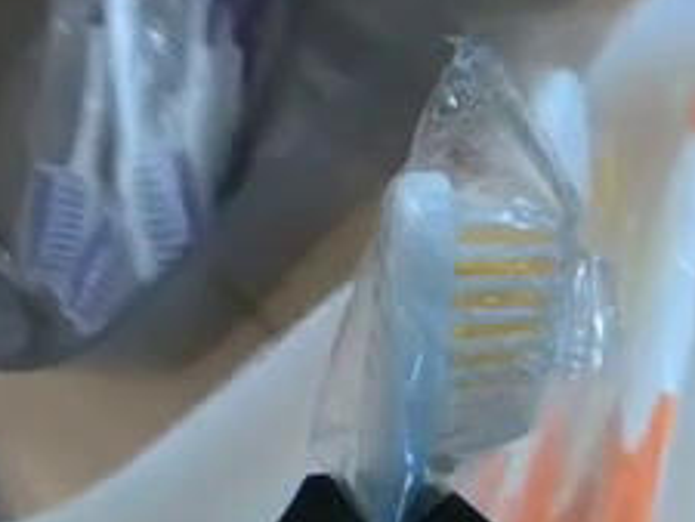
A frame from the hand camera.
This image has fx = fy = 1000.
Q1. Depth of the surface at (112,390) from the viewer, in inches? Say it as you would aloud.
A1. ten inches

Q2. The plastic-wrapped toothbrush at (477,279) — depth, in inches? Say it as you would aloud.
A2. four inches

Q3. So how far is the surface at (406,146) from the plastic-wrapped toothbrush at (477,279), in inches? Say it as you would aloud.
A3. seven inches

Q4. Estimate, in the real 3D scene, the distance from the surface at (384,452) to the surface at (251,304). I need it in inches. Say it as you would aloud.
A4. six inches

